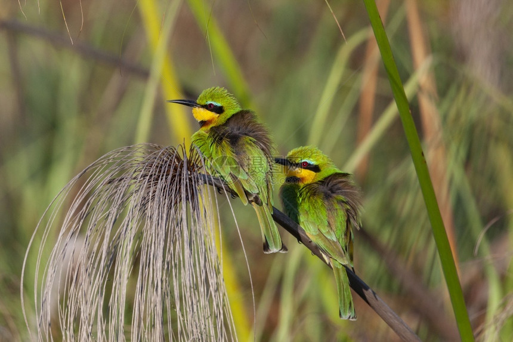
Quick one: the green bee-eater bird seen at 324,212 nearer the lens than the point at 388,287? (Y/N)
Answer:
Y.
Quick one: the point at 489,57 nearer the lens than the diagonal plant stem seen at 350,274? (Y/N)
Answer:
N.
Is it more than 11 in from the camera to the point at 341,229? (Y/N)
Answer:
Y.
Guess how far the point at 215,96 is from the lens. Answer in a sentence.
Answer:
The point at 215,96 lies at roughly 71.8 cm from the camera.
